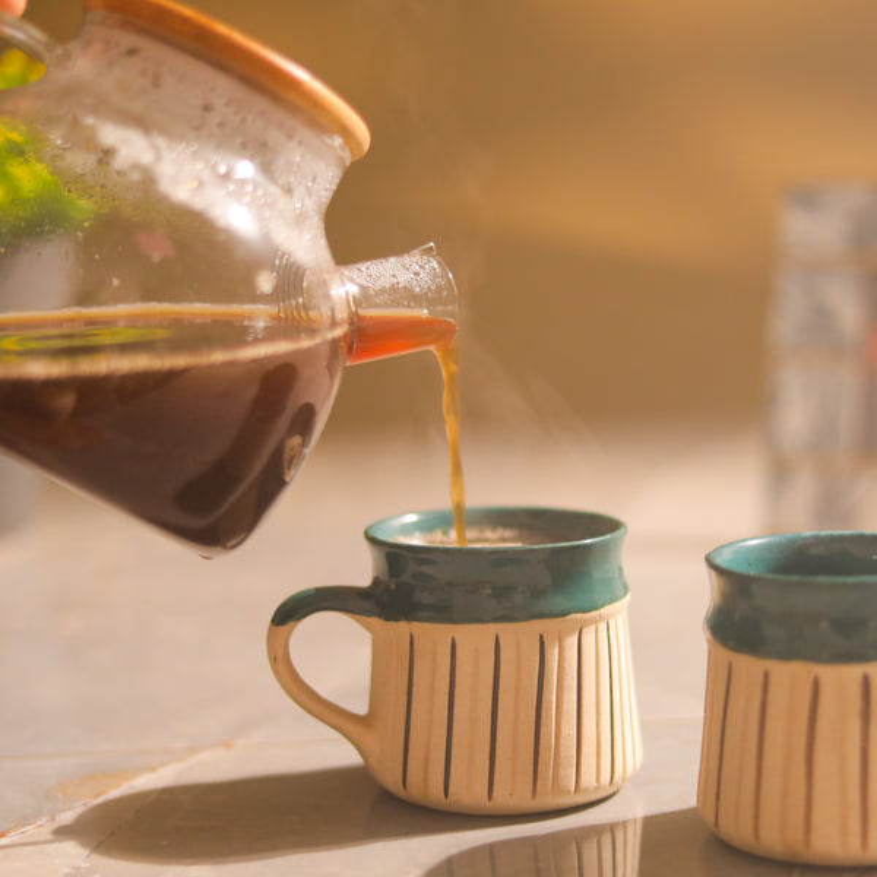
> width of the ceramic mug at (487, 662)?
roughly 11.0 centimeters
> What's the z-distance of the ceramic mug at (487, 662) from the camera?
roughly 49.6 centimeters
